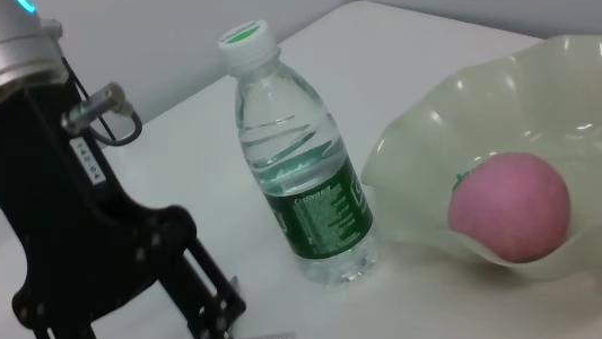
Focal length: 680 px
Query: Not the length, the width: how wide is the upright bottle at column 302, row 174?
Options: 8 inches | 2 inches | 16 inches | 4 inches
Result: 2 inches
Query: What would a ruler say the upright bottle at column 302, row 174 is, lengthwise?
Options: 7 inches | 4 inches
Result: 7 inches
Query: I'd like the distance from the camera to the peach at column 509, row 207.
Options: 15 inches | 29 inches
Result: 15 inches
